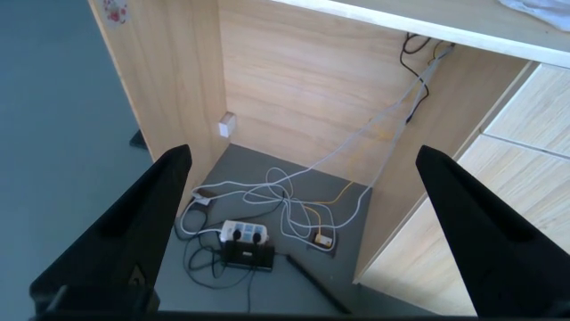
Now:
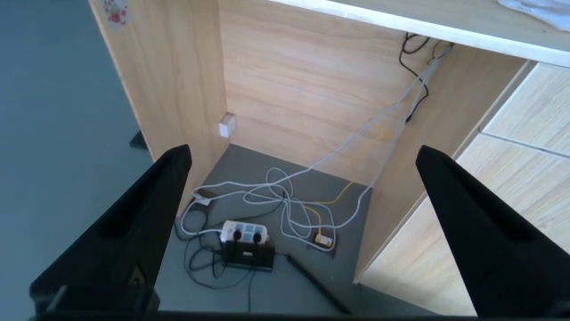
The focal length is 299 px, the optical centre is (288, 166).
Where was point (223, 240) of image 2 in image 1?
[222, 240]
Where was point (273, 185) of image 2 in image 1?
[273, 184]
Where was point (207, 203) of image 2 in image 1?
[206, 203]
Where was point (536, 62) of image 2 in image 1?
[538, 63]
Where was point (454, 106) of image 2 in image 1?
[455, 107]
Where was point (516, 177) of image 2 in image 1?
[517, 179]
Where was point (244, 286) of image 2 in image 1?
[244, 286]
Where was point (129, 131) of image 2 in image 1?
[128, 130]
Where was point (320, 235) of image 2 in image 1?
[319, 235]
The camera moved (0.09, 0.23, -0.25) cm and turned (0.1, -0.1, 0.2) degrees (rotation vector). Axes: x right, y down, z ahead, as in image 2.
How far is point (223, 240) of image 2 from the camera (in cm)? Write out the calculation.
Match in image 1: (222, 240)
Lens distortion: small
With the camera's turn undone = (222, 240) rotated by (-0.1, 0.1, -0.2) degrees = (223, 241)
Parallax in y = 241 - 240 = 1 px, too small to triangulate
Depth: about 112.3 cm
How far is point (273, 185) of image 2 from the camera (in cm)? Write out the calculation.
Match in image 1: (273, 184)
Lens distortion: small
With the camera's turn undone = (273, 184) rotated by (-0.1, 0.1, -0.2) degrees = (274, 185)
Parallax in x = 274 - 273 = 1 px, too small to triangulate
Depth: about 130.1 cm
